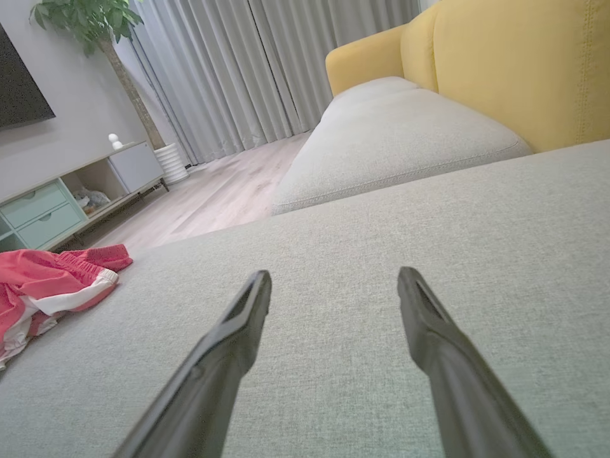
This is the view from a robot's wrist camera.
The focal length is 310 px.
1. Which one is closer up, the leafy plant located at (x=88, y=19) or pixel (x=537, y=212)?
pixel (x=537, y=212)
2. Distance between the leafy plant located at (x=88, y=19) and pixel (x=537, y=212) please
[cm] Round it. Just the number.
369
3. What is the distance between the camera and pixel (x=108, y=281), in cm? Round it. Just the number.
44
